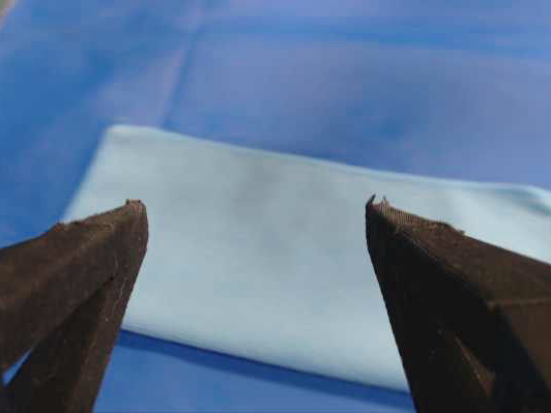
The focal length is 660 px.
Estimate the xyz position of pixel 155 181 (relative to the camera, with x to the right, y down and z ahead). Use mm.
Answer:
(-77, -16, 420)

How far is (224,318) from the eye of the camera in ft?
1.165

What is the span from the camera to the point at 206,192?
0.413 metres

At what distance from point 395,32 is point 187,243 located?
0.832 ft

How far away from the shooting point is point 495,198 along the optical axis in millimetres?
403

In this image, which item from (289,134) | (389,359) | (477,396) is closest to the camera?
(477,396)

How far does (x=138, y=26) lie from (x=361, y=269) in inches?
11.61

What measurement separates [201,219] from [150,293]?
0.058 m

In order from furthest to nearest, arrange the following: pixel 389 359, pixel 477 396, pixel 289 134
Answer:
pixel 289 134, pixel 389 359, pixel 477 396

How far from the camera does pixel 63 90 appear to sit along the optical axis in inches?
18.97

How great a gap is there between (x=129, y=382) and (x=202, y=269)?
7.6cm

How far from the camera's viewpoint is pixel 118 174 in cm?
42.4

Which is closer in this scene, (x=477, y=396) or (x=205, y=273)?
(x=477, y=396)

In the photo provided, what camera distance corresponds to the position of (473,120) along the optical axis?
454 mm

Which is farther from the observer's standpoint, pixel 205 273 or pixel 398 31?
pixel 398 31

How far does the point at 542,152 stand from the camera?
0.432 metres

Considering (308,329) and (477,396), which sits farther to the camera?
(308,329)

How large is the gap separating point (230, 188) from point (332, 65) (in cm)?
14.4

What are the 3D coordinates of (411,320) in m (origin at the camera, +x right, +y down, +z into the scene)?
(0.027, 0.023, 0.133)

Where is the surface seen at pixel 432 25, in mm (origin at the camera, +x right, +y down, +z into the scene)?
(125, -144, 525)

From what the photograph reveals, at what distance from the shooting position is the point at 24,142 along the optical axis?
0.445 m

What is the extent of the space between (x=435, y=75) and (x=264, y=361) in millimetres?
261

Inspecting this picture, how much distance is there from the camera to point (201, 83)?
485mm
